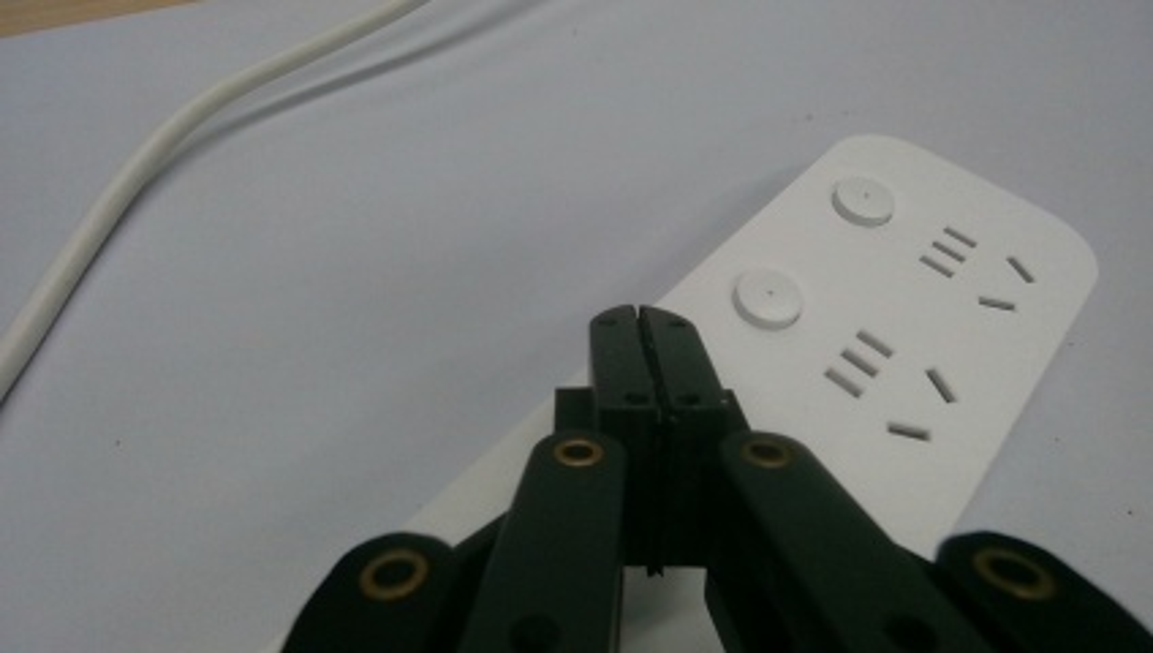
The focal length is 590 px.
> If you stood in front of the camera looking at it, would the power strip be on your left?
Yes.
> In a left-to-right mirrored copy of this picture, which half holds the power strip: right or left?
Left.
